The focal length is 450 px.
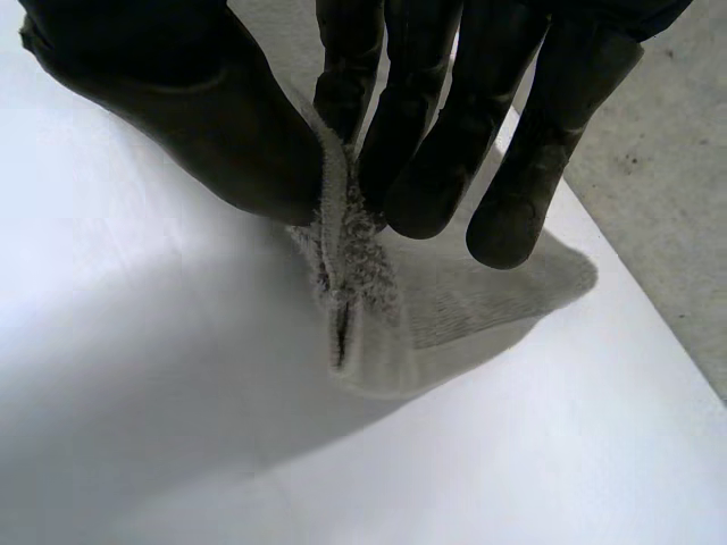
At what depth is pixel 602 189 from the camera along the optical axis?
569mm

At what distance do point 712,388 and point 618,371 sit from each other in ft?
0.674

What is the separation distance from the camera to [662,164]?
52.1cm

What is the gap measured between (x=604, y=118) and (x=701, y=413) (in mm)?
358

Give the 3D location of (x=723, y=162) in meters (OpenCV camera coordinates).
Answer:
(0.397, -0.116, 0.484)

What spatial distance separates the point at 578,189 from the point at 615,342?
0.230 m

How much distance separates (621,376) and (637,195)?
0.246m

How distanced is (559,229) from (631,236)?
0.117m

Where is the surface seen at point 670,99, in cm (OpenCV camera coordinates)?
(35.5, -19.3, 50.5)

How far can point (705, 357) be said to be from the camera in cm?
52.5

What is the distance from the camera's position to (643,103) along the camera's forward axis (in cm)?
52.3

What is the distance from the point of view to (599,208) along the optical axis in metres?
0.574

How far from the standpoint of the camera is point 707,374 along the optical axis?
526 mm

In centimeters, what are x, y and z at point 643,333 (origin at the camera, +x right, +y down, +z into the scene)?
(31.8, 7.2, 49.8)

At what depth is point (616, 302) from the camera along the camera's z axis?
1.637 ft

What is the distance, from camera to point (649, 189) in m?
0.535

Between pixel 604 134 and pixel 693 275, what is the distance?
199 millimetres

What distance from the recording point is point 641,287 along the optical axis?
556 millimetres
